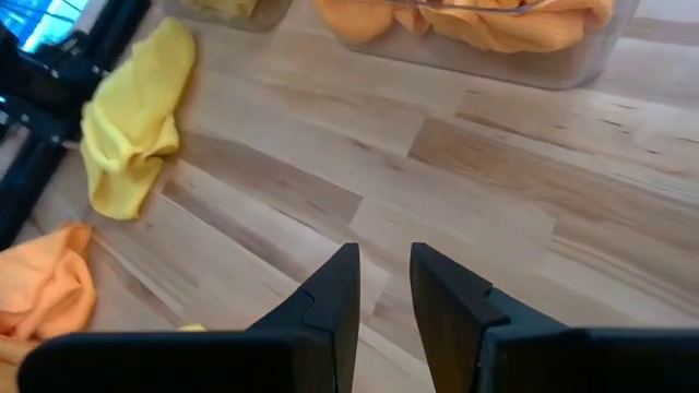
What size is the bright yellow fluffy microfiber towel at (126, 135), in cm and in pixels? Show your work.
Actual size: about 23.2 cm
Edges: (90, 196), (188, 31)
Size in the image = sqrt((188 - 90)^2 + (196 - 31)^2) = 192 px
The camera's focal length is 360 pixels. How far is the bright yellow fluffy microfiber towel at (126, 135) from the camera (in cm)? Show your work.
Distance from the camera = focal length * actual size / size in the image = 360 * 23.2 / 192 = 43.5 cm
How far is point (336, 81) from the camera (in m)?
0.34
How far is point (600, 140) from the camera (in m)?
0.24
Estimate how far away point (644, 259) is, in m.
0.21
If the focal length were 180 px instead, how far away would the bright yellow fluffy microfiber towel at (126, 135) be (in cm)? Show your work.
Distance from the camera = focal length * actual size / size in the image = 180 * 23.2 / 192 = 21.8 cm
